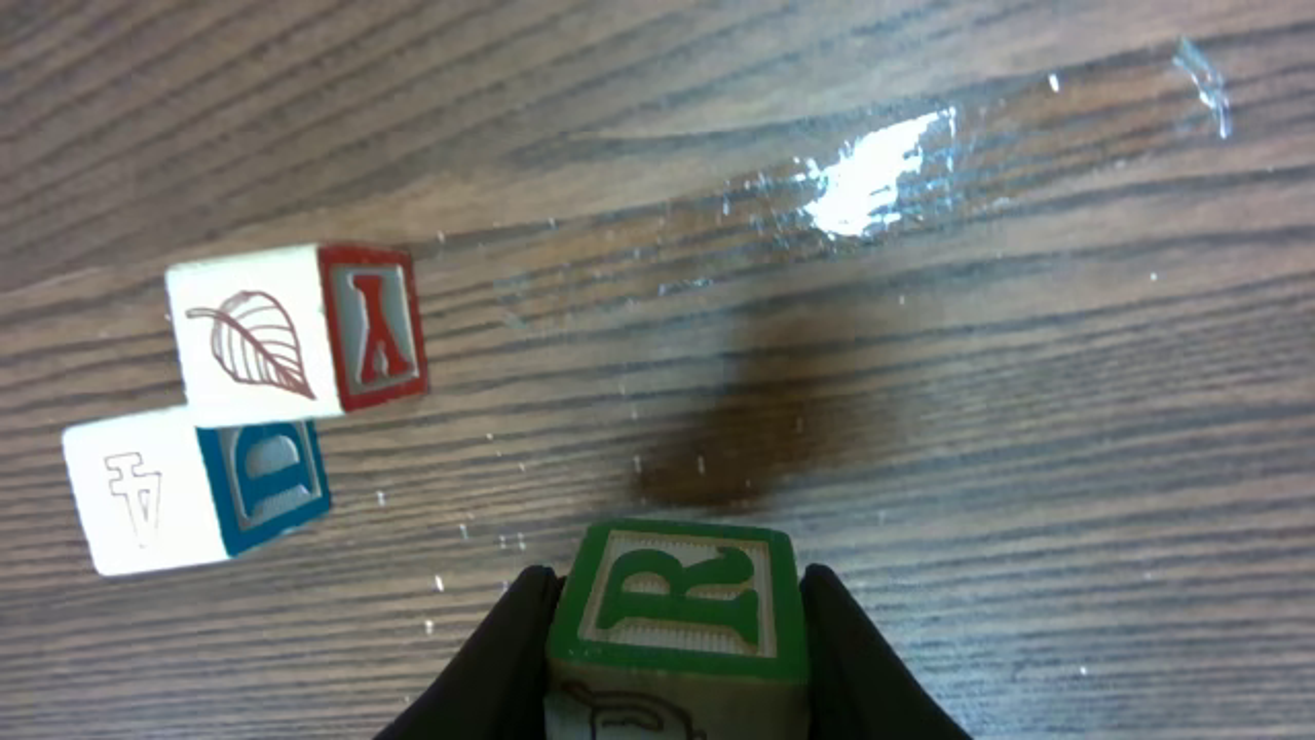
A gripper closing on the pale wooden cube @ (x=298, y=336) needs an opening of about 28 mm.
distance from the block @ (x=679, y=650) to the pale wooden cube @ (x=298, y=336) is roughly 81 mm
Out of the block @ (x=679, y=650) and the pale wooden cube @ (x=298, y=336), closest to the camera is the block.
